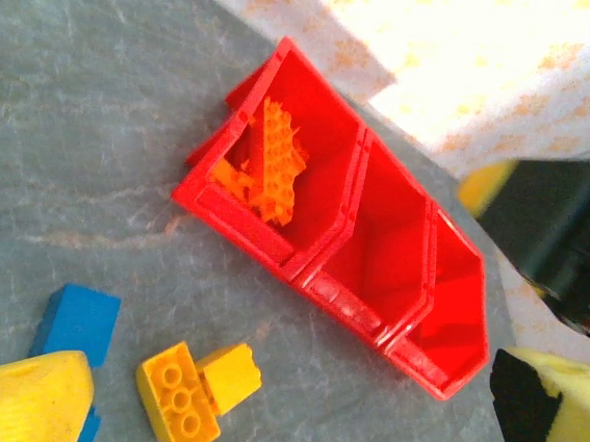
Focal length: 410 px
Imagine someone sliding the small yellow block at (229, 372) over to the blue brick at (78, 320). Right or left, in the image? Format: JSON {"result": "left"}
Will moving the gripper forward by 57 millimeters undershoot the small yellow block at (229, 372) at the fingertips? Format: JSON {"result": true}
